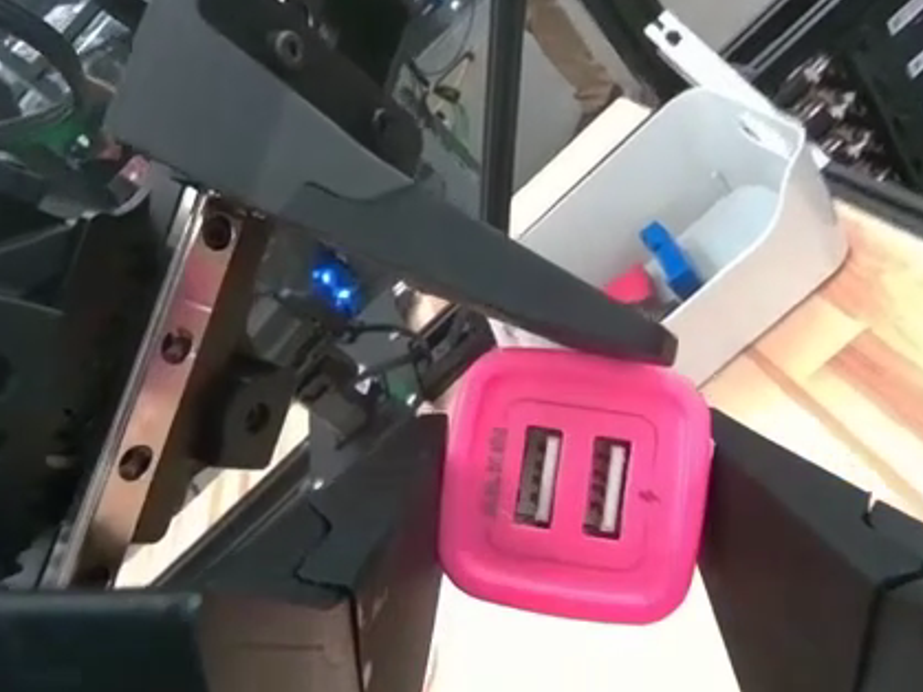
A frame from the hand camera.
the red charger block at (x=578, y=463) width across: 1.3 inches
